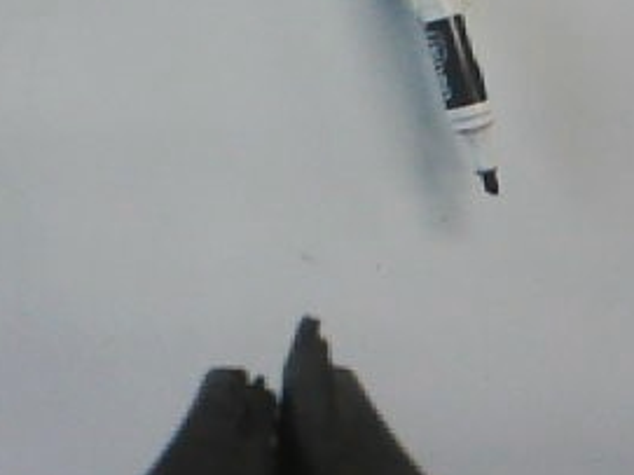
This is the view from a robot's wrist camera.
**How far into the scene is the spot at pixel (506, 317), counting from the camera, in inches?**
approx. 15 inches

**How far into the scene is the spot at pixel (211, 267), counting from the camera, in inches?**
approx. 15 inches

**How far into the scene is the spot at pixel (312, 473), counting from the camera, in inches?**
approx. 4 inches

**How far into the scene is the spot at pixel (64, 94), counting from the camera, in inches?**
approx. 15 inches

